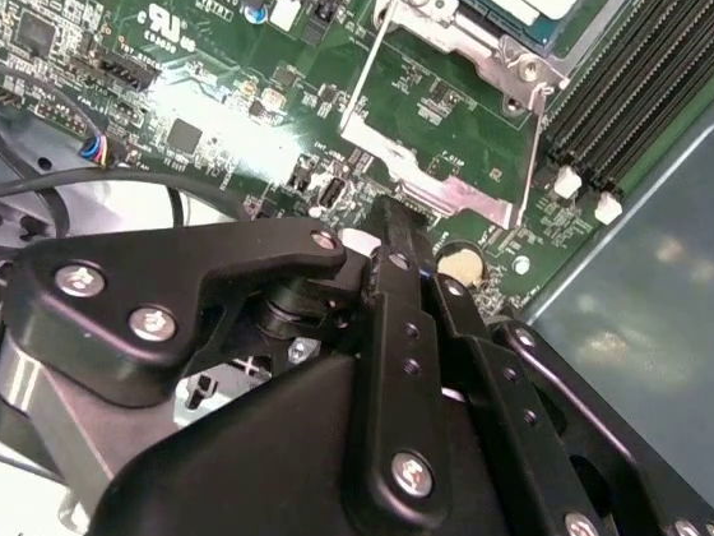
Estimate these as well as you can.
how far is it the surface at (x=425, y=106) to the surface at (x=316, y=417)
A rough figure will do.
~14 centimetres
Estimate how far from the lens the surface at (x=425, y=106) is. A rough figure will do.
~19 centimetres
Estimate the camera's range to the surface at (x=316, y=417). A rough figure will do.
~7 centimetres
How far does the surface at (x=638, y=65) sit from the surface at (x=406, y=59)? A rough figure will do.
~8 centimetres
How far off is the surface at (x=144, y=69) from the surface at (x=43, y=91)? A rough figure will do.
~4 centimetres
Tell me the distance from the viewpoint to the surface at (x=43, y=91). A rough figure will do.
~18 centimetres
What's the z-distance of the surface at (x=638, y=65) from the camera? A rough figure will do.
~18 centimetres
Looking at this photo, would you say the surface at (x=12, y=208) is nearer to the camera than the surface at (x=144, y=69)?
No
